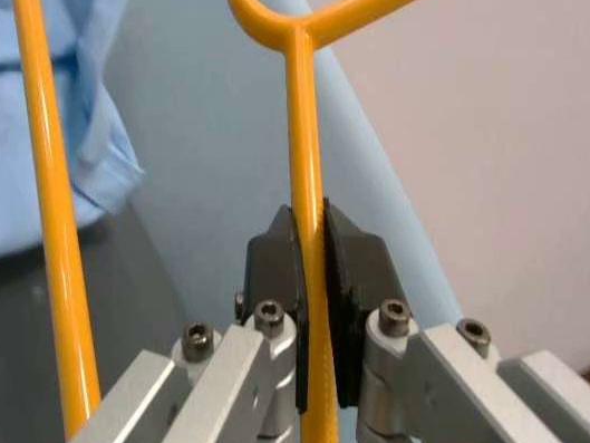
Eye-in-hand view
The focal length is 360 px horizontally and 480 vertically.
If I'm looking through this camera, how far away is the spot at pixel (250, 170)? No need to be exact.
57 centimeters.
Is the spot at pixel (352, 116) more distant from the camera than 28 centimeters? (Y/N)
Y.
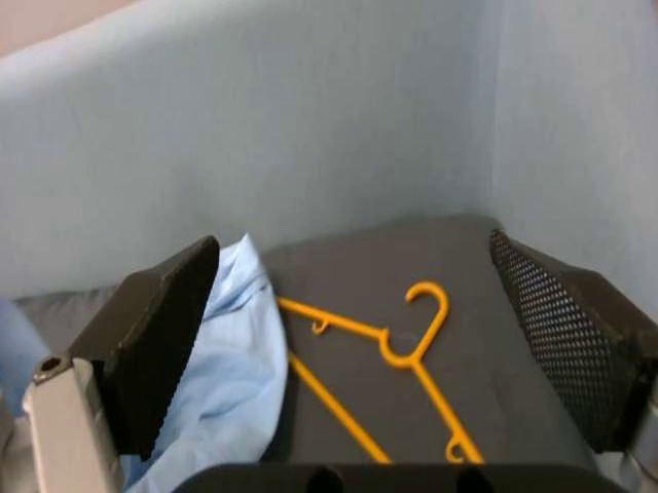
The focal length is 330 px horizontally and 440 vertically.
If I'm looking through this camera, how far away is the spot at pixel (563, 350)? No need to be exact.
9 centimeters.
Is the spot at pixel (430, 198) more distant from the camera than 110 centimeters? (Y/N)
N.
